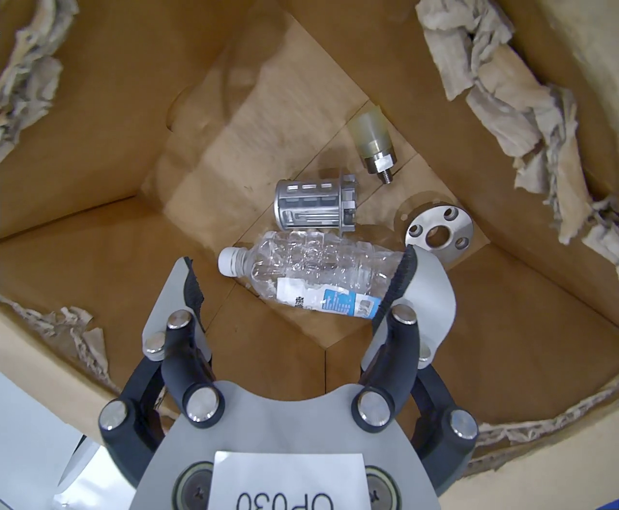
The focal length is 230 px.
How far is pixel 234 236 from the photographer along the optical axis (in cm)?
58.7

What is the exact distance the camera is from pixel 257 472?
4.32 inches

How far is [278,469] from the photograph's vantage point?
111 millimetres

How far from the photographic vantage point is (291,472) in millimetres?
110
